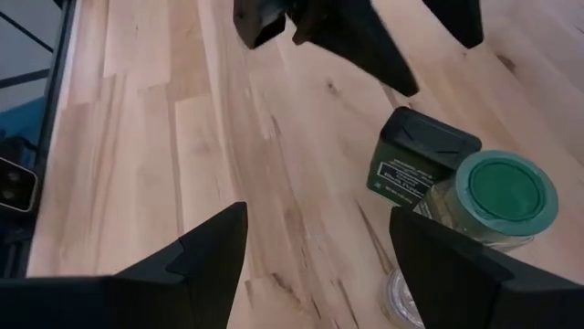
With x growing to the right, is centre_x minus the dark tin at (415, 160)'s x greater than zero?
no

Hit the green-lidded jar at (497, 201) sideways toward the nearest side edge of the frame. Which way is that, left or right?
right

If the goal is to get the green-lidded jar at (497, 201) farther from the photo's vertical midline, should I tap its left or right side?
left

